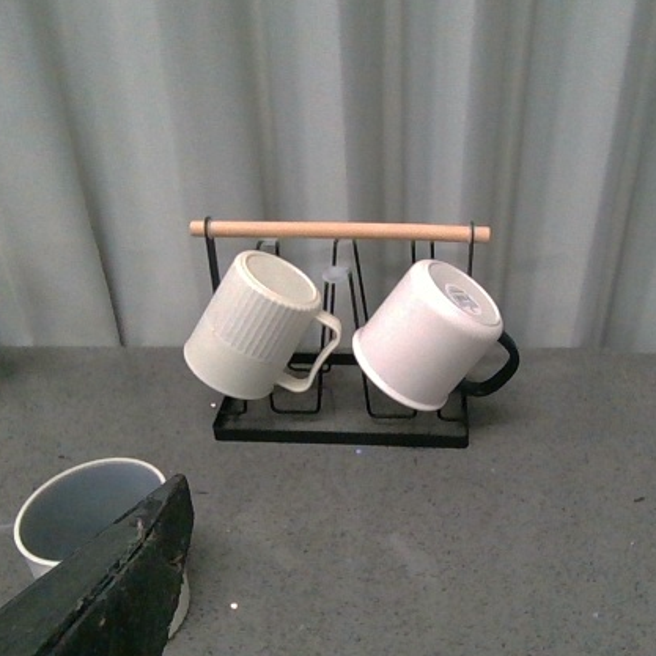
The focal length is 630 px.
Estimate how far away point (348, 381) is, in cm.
63.5
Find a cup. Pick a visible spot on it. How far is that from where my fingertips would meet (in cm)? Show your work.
Where the fingertips would meet: at (435, 491), depth ≈ 10.0 cm
Cup: at (265, 304), depth ≈ 46.6 cm
Forward = object depth - fingertip depth = 46.6 - 10.0 = 36.6 cm
Right of the fingertips ≈ -9.8 cm
Down from the fingertips ≈ -5.7 cm
Total distance = √(forward² + right² + down²) = √(36.6² + (-9.8)² + (-5.7)²) = 38.3 cm
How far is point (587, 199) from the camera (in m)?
0.625
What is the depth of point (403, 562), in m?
0.443
